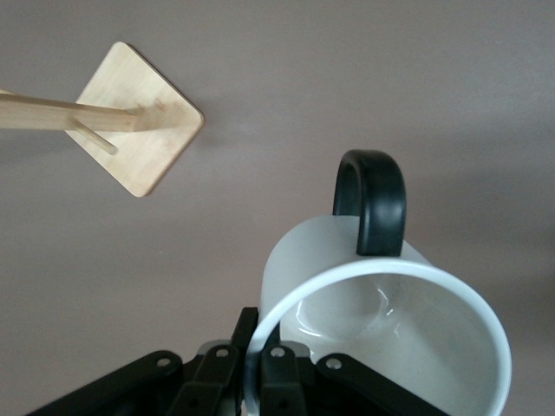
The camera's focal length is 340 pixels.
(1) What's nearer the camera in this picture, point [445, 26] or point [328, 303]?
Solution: point [328, 303]
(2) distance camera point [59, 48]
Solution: 482 mm
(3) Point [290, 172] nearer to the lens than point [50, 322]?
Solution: yes
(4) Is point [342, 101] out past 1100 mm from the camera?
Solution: no
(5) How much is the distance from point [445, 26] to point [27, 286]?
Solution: 753 mm
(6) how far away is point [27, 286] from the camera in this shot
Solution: 580 mm
